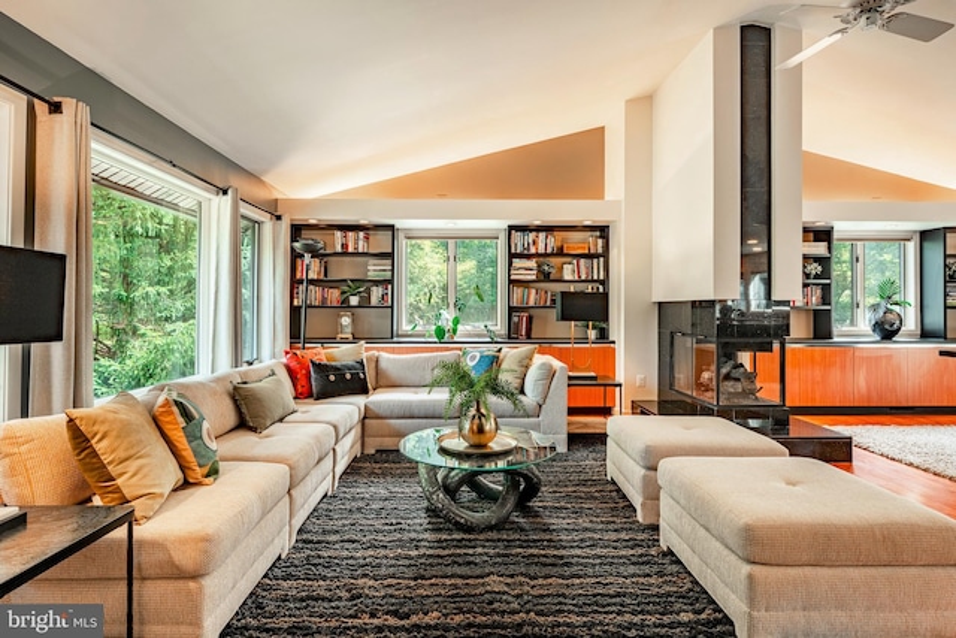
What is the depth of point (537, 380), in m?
4.316
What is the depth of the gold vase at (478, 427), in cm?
285.5
